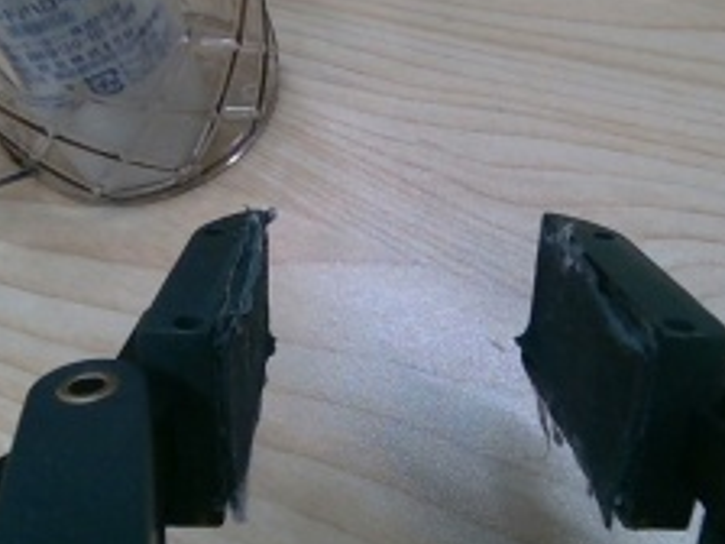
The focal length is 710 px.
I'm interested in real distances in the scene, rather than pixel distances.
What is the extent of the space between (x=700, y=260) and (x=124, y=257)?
0.121 metres

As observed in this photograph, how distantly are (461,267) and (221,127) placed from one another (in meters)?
0.061

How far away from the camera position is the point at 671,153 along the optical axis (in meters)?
0.153

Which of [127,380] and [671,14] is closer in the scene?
[127,380]

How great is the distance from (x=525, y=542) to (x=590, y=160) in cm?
8.2

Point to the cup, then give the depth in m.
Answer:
(131, 53), 0.128 m

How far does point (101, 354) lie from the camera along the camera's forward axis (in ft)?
0.474

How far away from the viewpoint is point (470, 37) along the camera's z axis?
7.05 inches

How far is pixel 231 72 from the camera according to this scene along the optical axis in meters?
0.148

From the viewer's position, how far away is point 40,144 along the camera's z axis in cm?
14.4

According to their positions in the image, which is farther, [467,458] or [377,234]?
[377,234]

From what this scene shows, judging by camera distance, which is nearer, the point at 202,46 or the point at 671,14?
the point at 202,46

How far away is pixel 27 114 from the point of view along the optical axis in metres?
0.135

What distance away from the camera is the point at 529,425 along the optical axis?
4.98 inches

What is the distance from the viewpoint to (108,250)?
15.8cm

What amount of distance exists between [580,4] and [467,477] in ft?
0.412

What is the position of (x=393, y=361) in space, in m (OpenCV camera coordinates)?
(0.006, 0.017, 0.136)

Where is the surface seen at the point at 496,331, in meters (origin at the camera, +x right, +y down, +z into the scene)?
(0.026, 0.011, 0.136)
